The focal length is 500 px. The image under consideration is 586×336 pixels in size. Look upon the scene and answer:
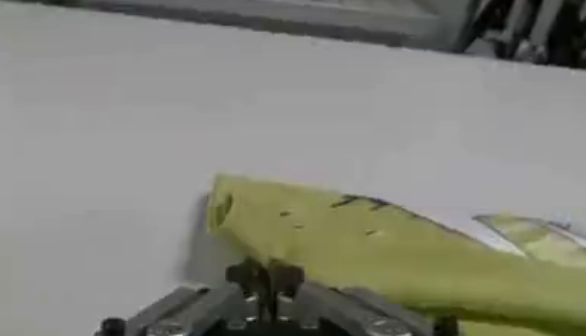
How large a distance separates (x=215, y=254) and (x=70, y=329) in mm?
76

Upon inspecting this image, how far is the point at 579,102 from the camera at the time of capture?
518 mm

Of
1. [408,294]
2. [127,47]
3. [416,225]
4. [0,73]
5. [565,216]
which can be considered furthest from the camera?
[127,47]

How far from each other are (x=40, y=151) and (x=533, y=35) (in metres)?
1.114

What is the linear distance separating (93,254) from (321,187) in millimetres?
141

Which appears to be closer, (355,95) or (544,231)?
(544,231)

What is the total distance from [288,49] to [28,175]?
0.329m

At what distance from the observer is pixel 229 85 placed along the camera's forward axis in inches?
16.88

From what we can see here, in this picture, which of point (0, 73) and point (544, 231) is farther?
point (0, 73)

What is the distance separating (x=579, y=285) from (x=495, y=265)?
0.040m

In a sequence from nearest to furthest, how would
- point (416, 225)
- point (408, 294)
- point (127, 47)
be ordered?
point (408, 294) < point (416, 225) < point (127, 47)

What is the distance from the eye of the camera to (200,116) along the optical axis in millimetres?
372

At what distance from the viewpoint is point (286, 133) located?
0.369 metres

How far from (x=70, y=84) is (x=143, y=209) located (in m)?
0.180

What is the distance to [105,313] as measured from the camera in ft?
0.665

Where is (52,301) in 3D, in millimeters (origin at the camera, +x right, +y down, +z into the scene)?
(-101, 57, 202)

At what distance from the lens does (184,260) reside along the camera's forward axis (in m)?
0.238

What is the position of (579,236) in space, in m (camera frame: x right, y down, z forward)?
(0.163, 0.039, 0.310)

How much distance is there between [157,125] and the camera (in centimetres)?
35.1

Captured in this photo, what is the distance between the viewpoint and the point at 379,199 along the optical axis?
0.988 ft

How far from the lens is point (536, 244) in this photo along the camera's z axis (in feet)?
0.975

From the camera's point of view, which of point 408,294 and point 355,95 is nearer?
point 408,294

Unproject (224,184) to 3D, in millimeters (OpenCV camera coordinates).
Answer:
(-40, 10, 288)
